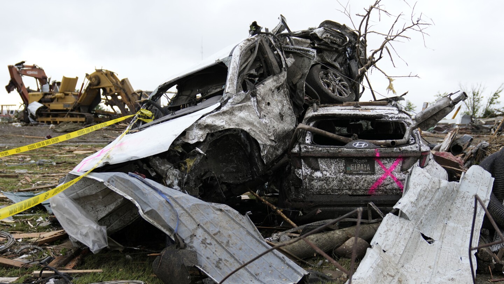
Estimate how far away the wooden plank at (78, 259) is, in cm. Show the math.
Edges: (65, 268), (88, 248)
True size ≈ 28.1 cm
Apparent size = √((88 − 65)² + (268 − 248)²) = 30 px
Focal length ≈ 410 px
Distance from the camera = focal length × true size ÷ apparent size = 410 × 28.1 ÷ 30 = 384.0 cm
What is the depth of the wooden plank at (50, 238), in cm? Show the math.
Edges: (32, 244), (66, 233)
True size ≈ 39.1 cm
Apparent size = √((66 − 32)² + (244 − 233)²) = 36 px
Distance from the camera = focal length × true size ÷ apparent size = 410 × 39.1 ÷ 36 = 445.3 cm
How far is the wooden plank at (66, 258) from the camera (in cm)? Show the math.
Edges: (53, 267), (78, 247)
True size ≈ 29.4 cm
Apparent size = √((78 − 53)² + (267 − 247)²) = 32 px
Distance from the camera = focal length × true size ÷ apparent size = 410 × 29.4 ÷ 32 = 376.7 cm
